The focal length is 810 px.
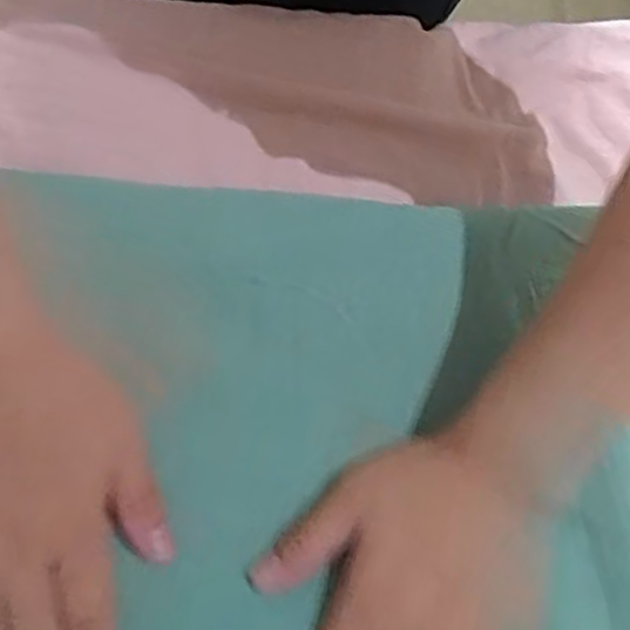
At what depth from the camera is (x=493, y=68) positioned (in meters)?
0.47

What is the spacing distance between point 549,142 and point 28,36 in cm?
30.6

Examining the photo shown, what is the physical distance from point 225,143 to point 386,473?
0.19 meters

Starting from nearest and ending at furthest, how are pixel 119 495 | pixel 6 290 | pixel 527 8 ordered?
pixel 6 290 → pixel 119 495 → pixel 527 8

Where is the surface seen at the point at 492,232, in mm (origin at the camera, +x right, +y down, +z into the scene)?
(87, -42, 400)

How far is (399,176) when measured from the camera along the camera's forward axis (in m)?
0.45

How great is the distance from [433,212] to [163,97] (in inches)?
6.56

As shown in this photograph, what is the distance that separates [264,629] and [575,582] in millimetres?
135

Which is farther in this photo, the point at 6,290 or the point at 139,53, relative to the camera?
the point at 139,53

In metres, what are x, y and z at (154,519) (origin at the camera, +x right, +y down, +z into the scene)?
(-0.069, 0.084, 0.363)

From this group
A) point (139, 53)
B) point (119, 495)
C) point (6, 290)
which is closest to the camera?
point (6, 290)

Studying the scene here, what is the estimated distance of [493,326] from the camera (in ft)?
1.29

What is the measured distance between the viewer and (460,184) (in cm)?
45.8

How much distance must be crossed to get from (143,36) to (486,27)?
22.2 cm

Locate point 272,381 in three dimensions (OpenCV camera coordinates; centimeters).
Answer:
(-2.0, 2.8, 38.4)

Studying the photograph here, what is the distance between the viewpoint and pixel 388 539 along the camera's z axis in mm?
360

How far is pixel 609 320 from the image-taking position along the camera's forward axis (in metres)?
0.32

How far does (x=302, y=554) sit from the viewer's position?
0.37 metres

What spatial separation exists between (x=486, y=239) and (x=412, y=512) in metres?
0.13

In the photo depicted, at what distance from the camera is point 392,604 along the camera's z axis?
0.35 metres

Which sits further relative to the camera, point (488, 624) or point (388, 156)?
point (388, 156)

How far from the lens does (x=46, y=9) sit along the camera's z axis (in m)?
0.44

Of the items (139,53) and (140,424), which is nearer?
(140,424)
